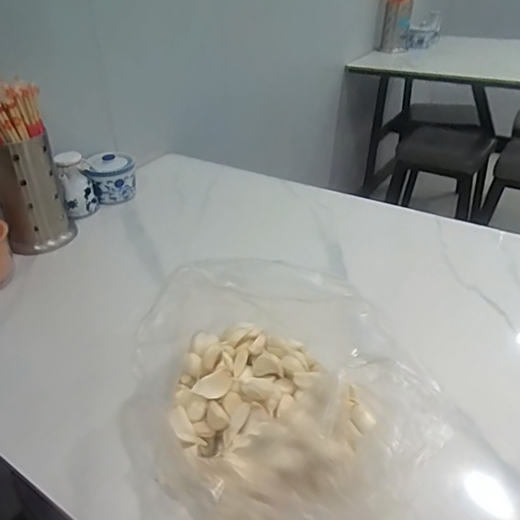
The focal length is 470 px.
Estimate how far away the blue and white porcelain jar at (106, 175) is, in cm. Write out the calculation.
Edges: (82, 173), (135, 173)
Physical size ≈ 10.2 cm
Apparent size = 135 − 82 = 53 px
Distance from the camera = focal length × physical size ÷ apparent size = 470 × 10.2 ÷ 53 = 90.5 cm
